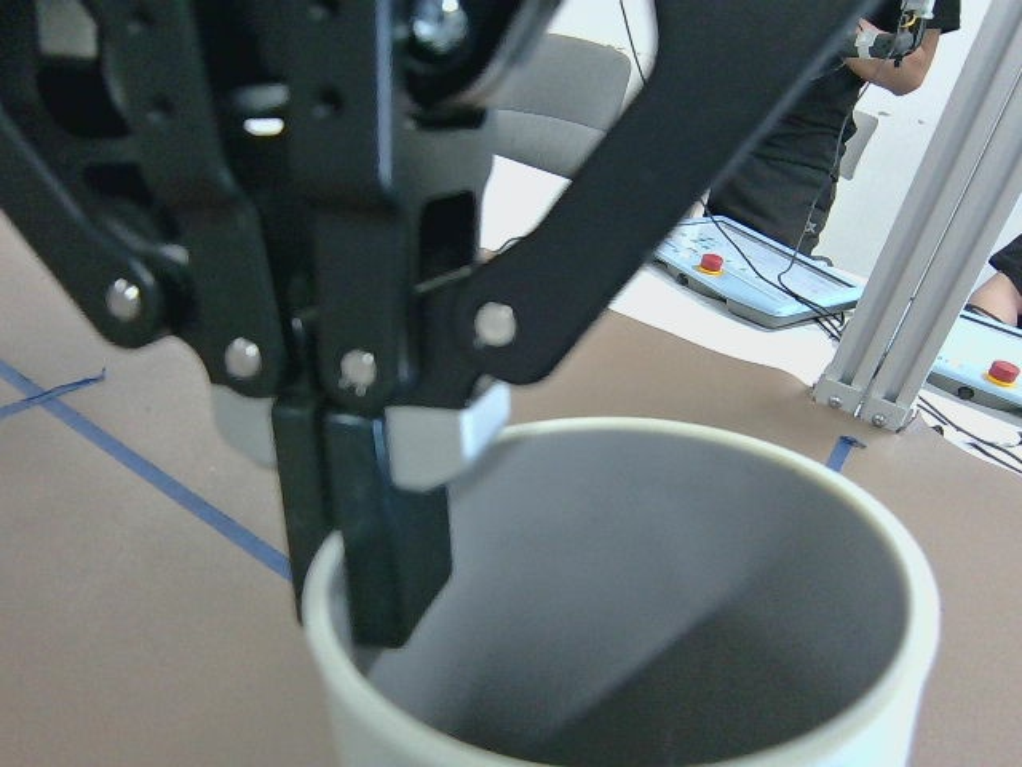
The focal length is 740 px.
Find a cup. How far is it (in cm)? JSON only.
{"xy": [673, 592], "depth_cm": 14.5}
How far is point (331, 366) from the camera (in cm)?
10.6
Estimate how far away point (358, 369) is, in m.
0.104
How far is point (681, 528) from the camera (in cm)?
14.1
